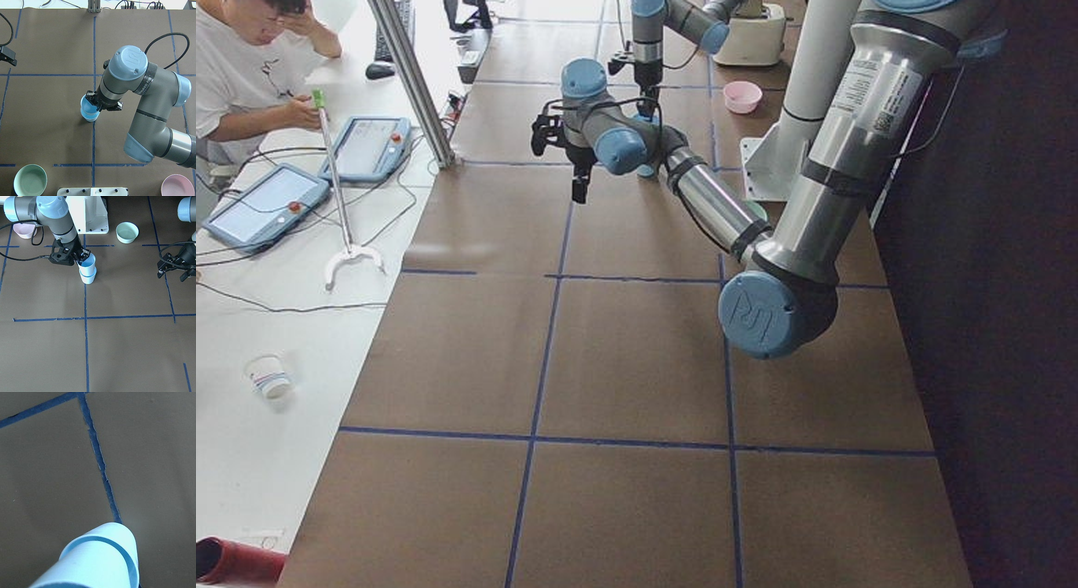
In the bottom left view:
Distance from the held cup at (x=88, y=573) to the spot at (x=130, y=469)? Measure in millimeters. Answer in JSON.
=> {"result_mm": 175}
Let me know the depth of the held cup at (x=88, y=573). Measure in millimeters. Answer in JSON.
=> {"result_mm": 113}
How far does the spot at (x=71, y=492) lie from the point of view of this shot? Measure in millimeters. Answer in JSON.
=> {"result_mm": 290}
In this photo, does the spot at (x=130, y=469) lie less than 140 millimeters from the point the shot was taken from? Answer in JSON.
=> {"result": false}
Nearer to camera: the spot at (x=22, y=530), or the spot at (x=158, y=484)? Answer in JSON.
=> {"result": "spot at (x=158, y=484)"}
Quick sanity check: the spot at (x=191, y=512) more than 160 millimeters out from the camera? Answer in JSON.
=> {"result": true}
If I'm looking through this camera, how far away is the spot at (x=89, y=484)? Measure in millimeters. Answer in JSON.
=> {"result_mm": 282}
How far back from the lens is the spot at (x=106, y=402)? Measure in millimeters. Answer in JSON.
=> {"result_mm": 265}
